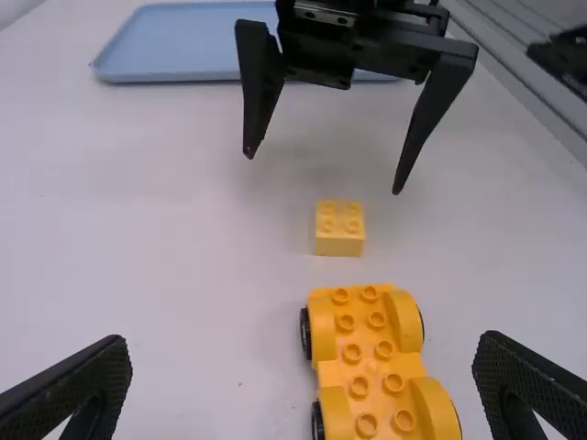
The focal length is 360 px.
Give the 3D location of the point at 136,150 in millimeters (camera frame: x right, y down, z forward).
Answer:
(-149, -66, 322)

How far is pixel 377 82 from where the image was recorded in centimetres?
43.8

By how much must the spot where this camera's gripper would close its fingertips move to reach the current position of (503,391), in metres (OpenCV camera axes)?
(0.046, 0.004, -0.013)

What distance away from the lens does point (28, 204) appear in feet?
0.88

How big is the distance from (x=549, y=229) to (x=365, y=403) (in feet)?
0.71

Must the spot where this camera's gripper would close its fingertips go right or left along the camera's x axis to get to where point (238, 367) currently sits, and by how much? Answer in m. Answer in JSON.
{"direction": "left", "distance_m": 0.034}

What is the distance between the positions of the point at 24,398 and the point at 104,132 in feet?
1.09

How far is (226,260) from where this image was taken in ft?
0.80

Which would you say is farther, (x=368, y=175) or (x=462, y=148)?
(x=462, y=148)

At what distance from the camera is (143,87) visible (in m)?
0.40

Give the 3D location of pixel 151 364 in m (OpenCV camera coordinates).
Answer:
(-0.081, 0.076, 0.192)

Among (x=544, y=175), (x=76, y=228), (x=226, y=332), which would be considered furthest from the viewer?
(x=544, y=175)

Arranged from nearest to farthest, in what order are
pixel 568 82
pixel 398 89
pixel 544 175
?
pixel 544 175 → pixel 568 82 → pixel 398 89

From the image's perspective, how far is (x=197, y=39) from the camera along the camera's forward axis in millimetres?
492

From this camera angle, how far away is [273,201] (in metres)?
0.28

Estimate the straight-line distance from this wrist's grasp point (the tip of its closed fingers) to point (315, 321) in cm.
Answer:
8.7

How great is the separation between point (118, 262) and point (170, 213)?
0.173 ft

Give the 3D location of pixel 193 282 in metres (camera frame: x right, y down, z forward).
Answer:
(-0.069, 0.038, 0.229)

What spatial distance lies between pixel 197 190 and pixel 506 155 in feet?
0.96

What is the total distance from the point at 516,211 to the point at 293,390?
0.23m

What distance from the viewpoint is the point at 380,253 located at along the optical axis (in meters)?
0.25

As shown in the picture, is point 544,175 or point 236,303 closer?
point 236,303

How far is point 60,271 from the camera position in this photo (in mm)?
230

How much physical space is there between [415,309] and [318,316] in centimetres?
5.1

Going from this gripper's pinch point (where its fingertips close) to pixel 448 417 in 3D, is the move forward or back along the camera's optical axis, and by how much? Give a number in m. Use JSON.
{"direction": "forward", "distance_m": 0.056}

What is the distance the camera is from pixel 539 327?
0.22 m

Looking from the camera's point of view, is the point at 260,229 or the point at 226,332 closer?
the point at 226,332
